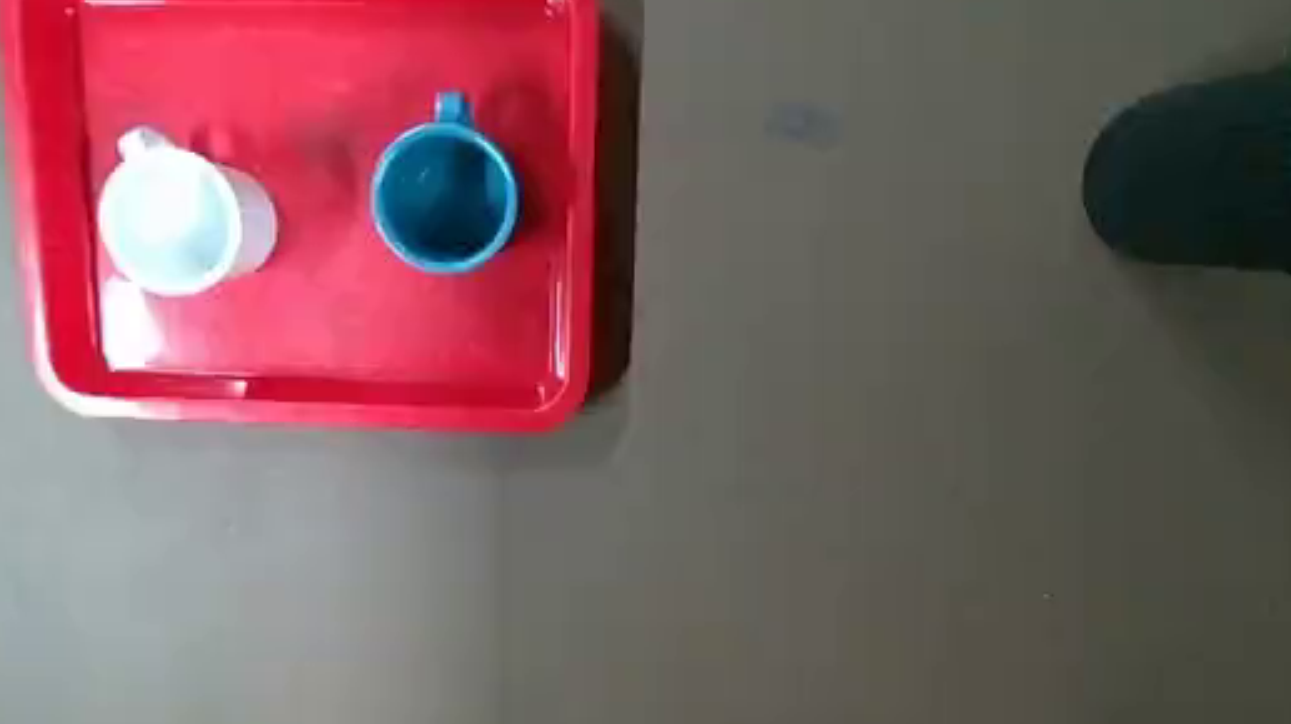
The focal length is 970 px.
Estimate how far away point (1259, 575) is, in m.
0.589
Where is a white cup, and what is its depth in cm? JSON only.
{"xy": [183, 223], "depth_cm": 54.5}
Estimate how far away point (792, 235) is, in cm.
56.2
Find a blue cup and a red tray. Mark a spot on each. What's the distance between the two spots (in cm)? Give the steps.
Blue cup: at (445, 200), depth: about 56.0 cm
Red tray: at (305, 360), depth: about 59.1 cm
Gap across the image: about 12.8 cm
Depth gap = 59.1 - 56.0 = 3.1 cm
Straight-line distance = sqrt(gap across the image^2 + depth gap^2) = sqrt(12.8^2 + 3.1^2) = 13.2 cm
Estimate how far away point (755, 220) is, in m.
0.561
